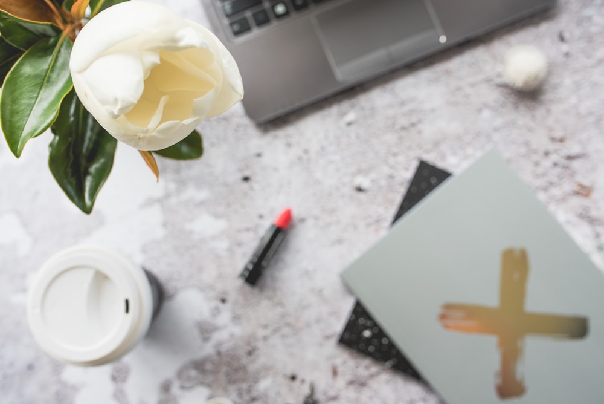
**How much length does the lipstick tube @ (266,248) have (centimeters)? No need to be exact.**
7 centimeters

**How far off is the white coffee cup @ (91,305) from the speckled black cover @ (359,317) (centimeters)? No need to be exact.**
22 centimeters

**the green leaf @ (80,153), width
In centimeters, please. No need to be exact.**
4 centimeters

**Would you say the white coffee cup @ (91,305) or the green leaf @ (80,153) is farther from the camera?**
the white coffee cup

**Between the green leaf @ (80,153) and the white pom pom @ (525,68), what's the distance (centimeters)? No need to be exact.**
37 centimeters

